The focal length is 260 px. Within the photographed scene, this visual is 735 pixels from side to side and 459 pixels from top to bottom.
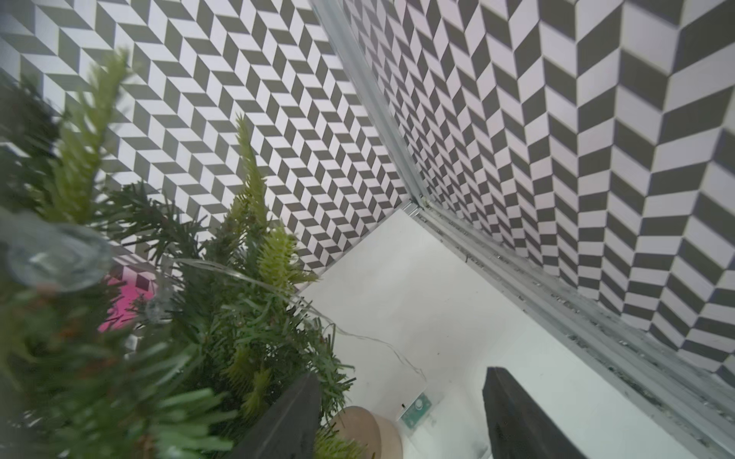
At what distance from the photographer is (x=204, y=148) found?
40.9 centimetres

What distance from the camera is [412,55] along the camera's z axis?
0.341 meters

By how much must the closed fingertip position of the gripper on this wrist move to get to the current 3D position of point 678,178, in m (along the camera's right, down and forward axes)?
(0.205, -0.086, 0.078)

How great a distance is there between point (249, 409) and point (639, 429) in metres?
0.336

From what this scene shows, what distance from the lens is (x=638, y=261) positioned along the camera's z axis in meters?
0.243

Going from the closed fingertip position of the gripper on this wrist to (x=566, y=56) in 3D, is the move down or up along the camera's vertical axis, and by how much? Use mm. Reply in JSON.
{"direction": "up", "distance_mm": 170}

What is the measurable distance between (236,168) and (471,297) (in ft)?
1.417

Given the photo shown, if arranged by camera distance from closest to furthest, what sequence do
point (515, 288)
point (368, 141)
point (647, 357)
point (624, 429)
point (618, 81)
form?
point (618, 81)
point (624, 429)
point (647, 357)
point (515, 288)
point (368, 141)

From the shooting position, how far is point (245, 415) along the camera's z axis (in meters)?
0.091

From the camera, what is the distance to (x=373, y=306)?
451mm

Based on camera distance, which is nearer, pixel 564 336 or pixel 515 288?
pixel 564 336

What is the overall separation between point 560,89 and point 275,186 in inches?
17.09

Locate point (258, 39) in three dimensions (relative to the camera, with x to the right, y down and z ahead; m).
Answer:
(-0.169, -0.266, 0.376)

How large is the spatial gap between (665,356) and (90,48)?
72.3 cm

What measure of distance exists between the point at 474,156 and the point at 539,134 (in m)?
0.118

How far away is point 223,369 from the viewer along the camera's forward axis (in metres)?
0.098

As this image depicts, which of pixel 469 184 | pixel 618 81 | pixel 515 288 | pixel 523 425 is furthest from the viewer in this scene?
pixel 469 184

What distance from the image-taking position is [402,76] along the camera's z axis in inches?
15.50

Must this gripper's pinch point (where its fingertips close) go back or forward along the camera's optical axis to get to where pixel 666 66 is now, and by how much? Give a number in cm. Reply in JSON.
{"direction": "forward", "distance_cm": 4.9}

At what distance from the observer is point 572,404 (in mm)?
262

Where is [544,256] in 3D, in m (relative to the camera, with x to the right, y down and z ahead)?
(0.247, 0.030, 0.372)

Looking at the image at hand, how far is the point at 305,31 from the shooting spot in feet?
1.298

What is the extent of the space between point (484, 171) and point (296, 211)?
352 mm

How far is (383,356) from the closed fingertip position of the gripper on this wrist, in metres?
0.307

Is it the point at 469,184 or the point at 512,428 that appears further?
the point at 469,184

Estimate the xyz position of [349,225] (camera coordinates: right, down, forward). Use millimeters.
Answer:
(-55, -18, 588)

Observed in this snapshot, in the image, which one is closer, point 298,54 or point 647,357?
point 647,357
